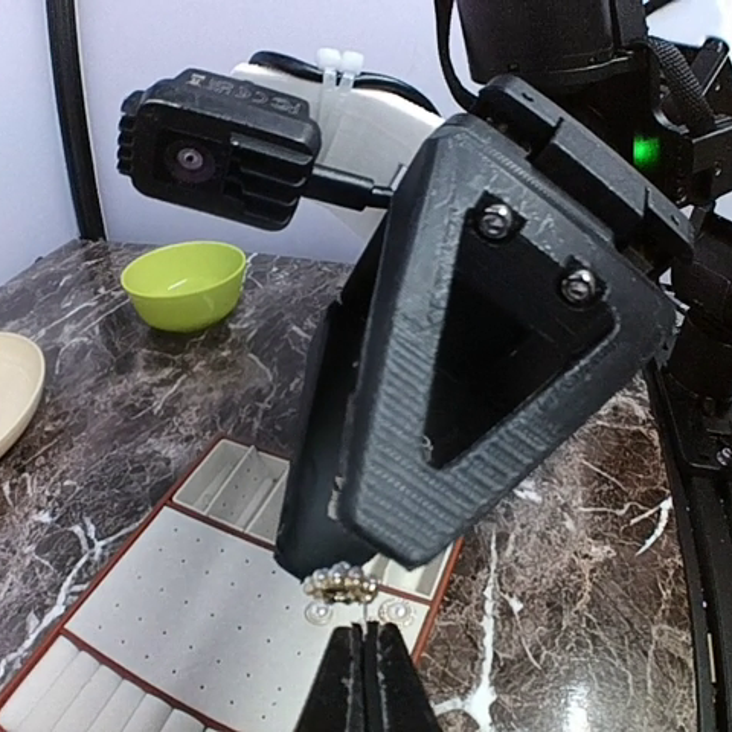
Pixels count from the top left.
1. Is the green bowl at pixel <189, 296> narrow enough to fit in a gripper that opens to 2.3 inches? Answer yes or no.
no
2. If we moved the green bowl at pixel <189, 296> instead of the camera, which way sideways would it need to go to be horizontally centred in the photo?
right
